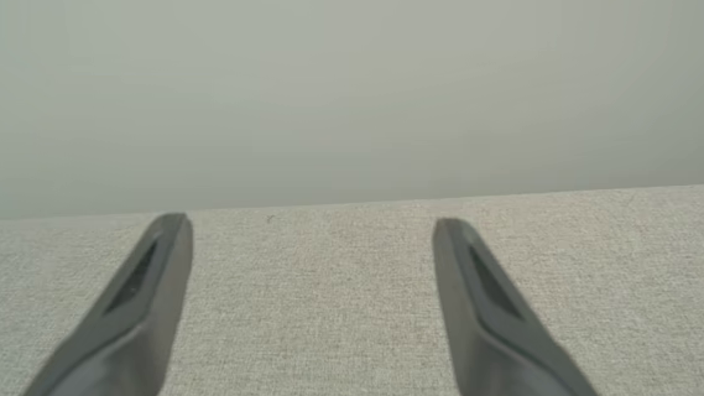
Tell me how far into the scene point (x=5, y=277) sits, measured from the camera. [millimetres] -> About 408 millimetres.
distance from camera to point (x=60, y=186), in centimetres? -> About 75.9 centimetres.
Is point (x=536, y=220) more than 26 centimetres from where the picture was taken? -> Yes.
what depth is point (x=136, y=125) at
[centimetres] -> About 69.7 centimetres.
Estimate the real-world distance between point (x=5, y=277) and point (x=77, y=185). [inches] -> About 14.5 inches.
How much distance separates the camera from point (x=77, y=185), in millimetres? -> About 753 millimetres.
